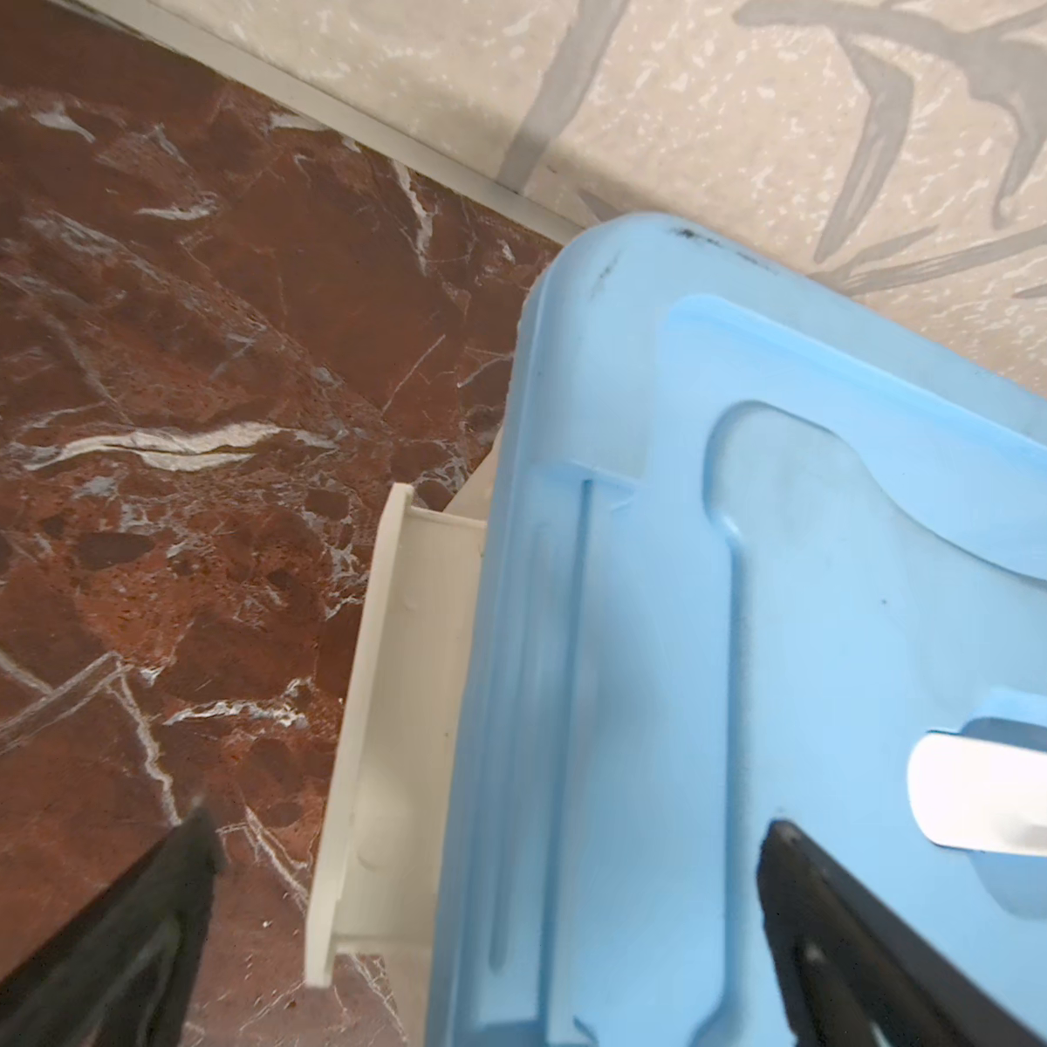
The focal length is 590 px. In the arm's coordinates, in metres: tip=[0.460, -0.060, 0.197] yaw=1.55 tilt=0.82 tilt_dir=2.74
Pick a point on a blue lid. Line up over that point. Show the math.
Blue lid: at (822, 550)
Spot straight below the gripper: (464, 851)
Gap right in the picture ≈ 0.091 m
Gap up in the picture ≈ 0.056 m
Picture right, in the arm's axes = (cos(yaw), sin(yaw)) = (cos(1.55), sin(1.55)) = (0.021, 1.000)
Picture up, in the arm's axes = (-sin(yaw), cos(yaw)) = (-1.000, 0.021)
Move = gap right × picture right + gap up × picture up = 0.091 × (0.021, 1.000) + 0.056 × (-1.000, 0.021) = (-0.054, 0.092) m
Goal = tip + move = (0.460, -0.060) + (-0.054, 0.092) = (0.406, 0.032) m
Length of the move = √((-0.054)² + 0.092²) = 0.107 m
Lined up already (within 0.02 m)? 0.107 ≥ 0.02, so no
